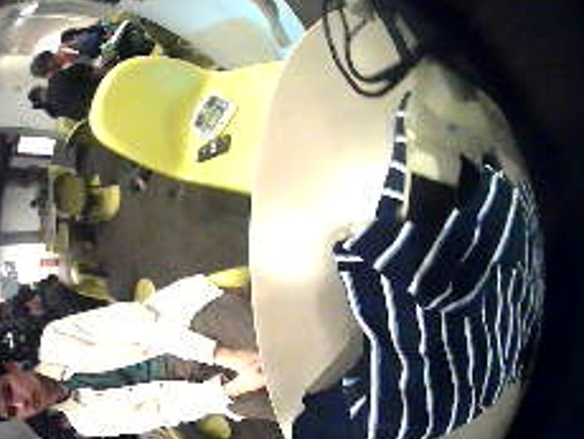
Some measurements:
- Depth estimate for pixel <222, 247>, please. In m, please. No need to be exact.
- Roughly 1.19 meters.
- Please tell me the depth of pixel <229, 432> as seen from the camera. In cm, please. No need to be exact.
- Roughly 82 centimeters.
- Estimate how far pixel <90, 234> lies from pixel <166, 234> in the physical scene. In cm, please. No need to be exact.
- Roughly 215 centimeters.
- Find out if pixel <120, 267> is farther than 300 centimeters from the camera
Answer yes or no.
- No.
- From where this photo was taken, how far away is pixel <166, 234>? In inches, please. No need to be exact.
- Roughly 54 inches.
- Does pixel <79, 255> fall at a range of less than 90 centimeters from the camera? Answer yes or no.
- No.
